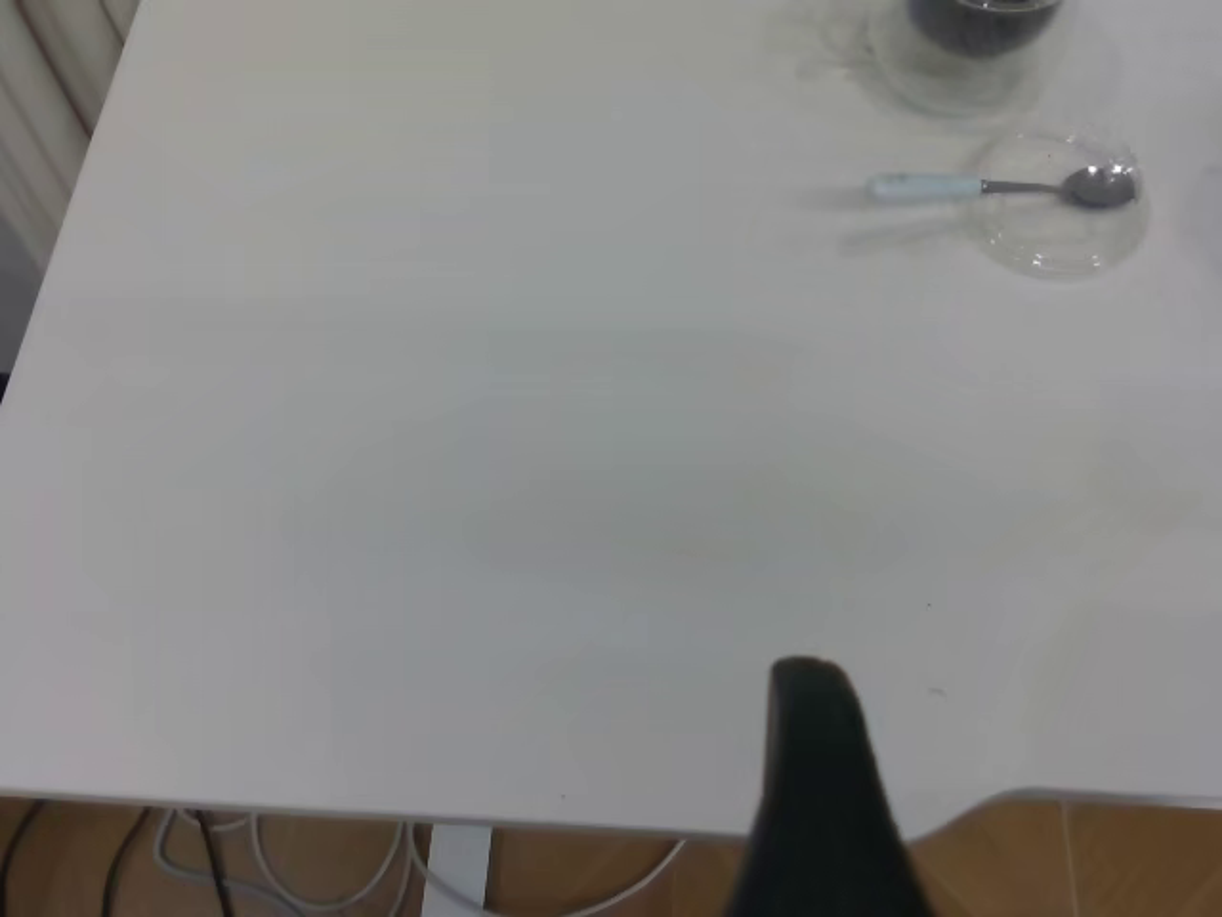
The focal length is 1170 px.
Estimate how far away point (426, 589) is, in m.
0.491
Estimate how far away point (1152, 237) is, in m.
0.557
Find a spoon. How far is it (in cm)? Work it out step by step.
Pixel: (1096, 186)
Endpoints: (873, 197), (1137, 185)
Apparent span = √((1137 − 873)² + (197 − 185)²) = 264 px
Real span ≈ 12.5 cm
Depth = focal length × real span ÷ apparent span = 1170 × 12.5 ÷ 264 = 55.4 cm
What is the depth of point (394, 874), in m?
1.280
